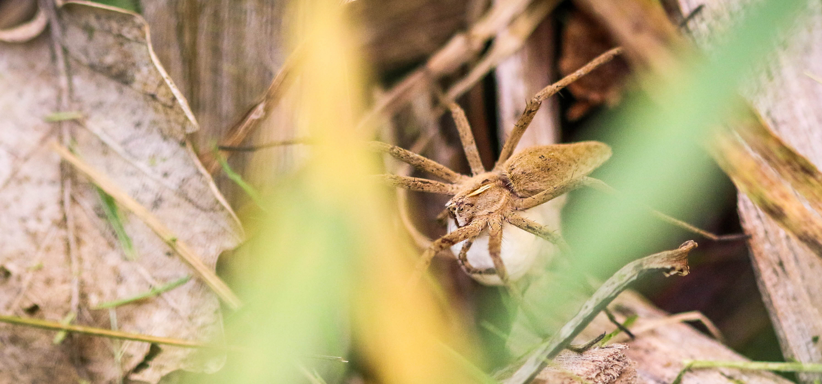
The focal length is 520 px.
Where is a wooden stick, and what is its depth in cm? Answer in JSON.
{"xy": [152, 225], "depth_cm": 3.8}
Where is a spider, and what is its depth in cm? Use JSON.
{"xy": [506, 193], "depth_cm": 4.4}
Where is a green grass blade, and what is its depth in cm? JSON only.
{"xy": [145, 293], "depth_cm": 3.7}
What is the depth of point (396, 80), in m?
0.049
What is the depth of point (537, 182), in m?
0.043
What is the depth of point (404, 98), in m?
0.048
